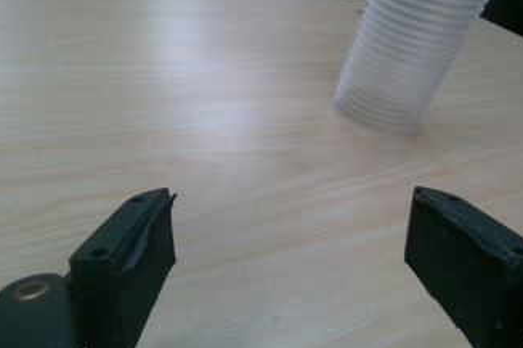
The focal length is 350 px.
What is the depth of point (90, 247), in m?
0.07
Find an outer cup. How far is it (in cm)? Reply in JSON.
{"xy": [413, 26], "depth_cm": 20.7}
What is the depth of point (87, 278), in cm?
6.5
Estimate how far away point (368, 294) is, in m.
0.15
